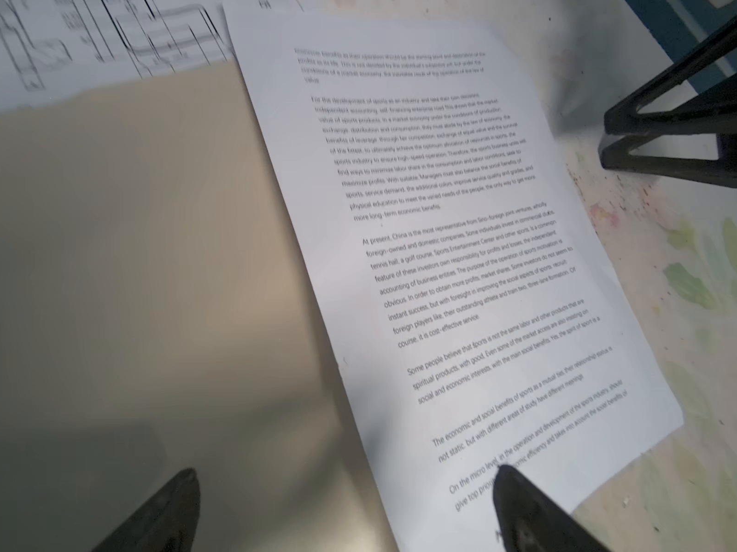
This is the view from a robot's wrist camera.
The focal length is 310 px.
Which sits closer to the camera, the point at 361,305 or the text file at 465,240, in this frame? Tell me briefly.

I'd say the point at 361,305.

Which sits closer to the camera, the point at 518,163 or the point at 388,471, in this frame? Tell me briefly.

I'd say the point at 388,471.

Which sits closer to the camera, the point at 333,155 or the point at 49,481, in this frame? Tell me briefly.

I'd say the point at 49,481.

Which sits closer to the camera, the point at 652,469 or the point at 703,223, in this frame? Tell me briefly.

I'd say the point at 652,469.

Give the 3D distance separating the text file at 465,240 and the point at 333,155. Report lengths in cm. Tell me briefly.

9.0 cm or so.

